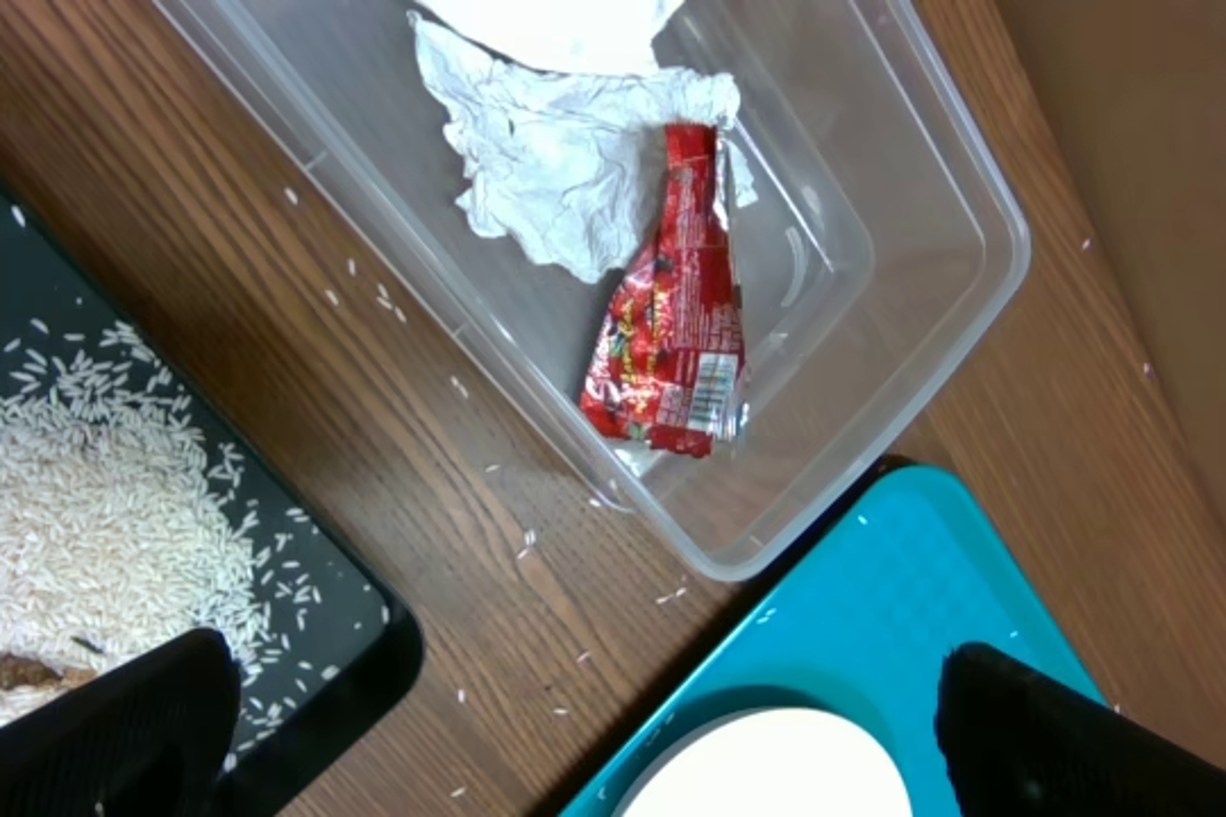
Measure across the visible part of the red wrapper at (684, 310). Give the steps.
Real span ≈ 10.7 cm
Opposite edges: (649, 440), (719, 184)
Span in the image = √((719 - 649)² + (440 - 184)²) = 265 px
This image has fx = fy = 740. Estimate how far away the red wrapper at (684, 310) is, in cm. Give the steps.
Depth = focal length × real span / span in the image = 740 × 10.7 / 265 = 29.9 cm
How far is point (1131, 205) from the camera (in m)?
0.411
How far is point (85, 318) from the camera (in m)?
0.259
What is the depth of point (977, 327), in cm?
27.2
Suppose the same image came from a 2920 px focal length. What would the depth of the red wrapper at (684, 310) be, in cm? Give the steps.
Depth = focal length × real span / span in the image = 2920 × 10.7 / 265 = 117.9 cm
